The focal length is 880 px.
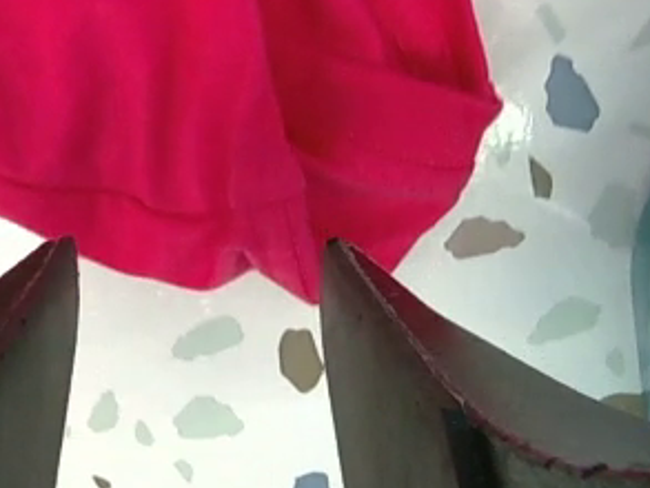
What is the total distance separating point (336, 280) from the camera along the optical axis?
0.138 meters

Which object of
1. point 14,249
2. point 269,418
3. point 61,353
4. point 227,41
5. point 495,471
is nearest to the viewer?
point 495,471

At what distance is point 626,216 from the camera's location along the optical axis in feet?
0.819

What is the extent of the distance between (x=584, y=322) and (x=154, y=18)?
148 millimetres

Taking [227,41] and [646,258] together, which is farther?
[646,258]

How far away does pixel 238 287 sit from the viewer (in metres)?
0.246

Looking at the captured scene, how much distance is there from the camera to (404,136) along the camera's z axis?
0.699 ft

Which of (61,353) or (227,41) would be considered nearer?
(61,353)

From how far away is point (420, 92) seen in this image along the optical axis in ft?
0.695

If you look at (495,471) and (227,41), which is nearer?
(495,471)

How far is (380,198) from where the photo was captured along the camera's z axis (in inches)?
8.51

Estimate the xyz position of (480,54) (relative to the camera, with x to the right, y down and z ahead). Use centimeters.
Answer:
(3.7, -4.6, 21.4)

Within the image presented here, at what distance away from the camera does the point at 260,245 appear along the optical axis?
0.703 ft

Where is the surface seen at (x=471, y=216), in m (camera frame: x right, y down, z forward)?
(0.039, -0.008, 0.245)

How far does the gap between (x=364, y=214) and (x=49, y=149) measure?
3.12 inches

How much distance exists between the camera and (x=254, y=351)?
0.254 meters

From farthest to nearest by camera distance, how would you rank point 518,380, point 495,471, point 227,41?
point 227,41 > point 518,380 > point 495,471

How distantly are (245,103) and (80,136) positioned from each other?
0.137 feet

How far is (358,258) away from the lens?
0.136 metres

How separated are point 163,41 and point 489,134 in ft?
0.295

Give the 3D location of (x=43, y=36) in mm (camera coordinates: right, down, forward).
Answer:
(-68, -50, 201)

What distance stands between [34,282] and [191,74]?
0.326 ft
